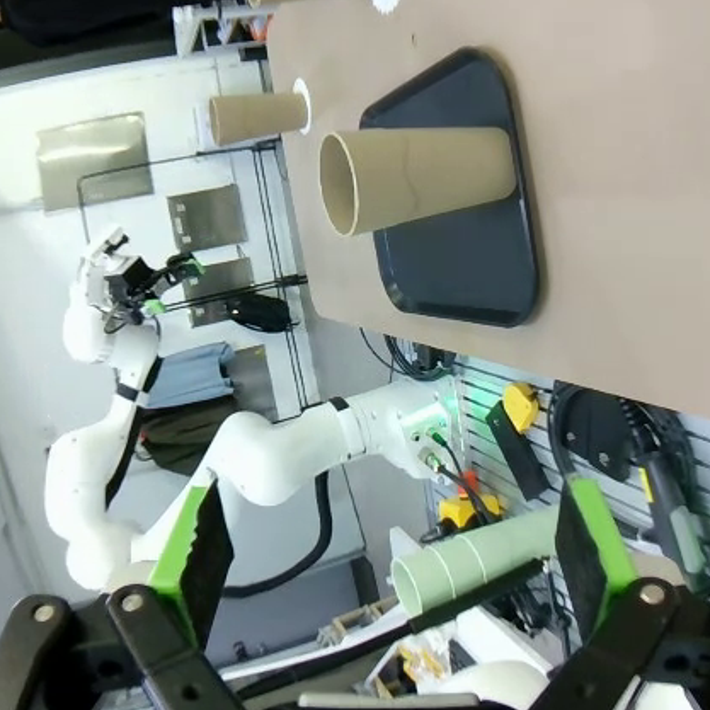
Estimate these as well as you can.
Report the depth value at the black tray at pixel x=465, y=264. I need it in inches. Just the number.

25.4

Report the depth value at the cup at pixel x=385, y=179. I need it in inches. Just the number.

18.1

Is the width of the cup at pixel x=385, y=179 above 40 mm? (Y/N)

Y

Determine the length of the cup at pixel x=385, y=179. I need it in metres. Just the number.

0.166

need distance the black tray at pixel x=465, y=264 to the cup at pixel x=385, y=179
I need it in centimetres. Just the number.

21.0

